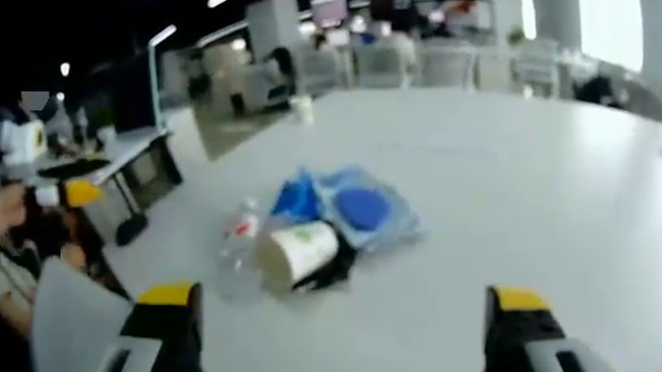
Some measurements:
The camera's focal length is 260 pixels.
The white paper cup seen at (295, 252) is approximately 5.8 centimeters in width.
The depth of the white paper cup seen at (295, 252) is 27.5 centimeters.
